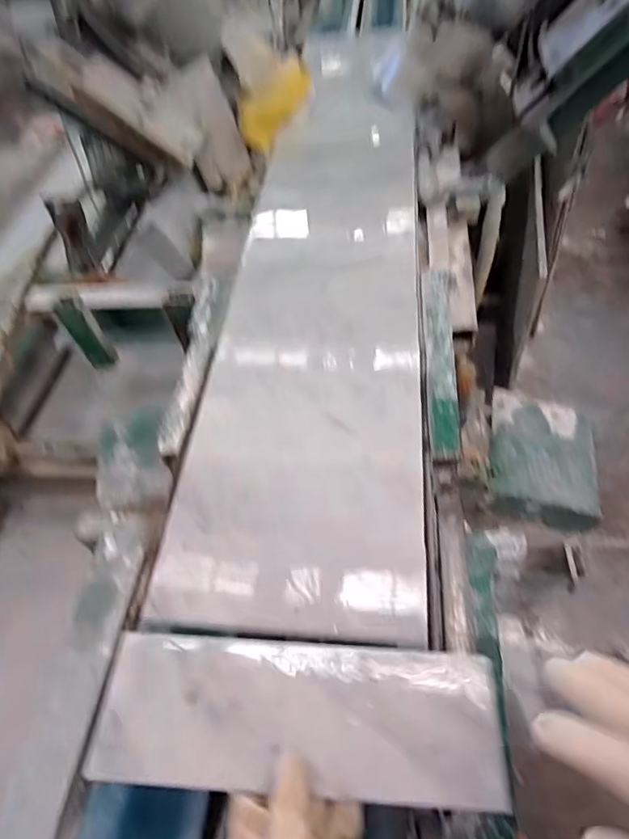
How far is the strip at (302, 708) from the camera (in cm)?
39.7
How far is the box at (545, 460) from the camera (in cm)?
107.5
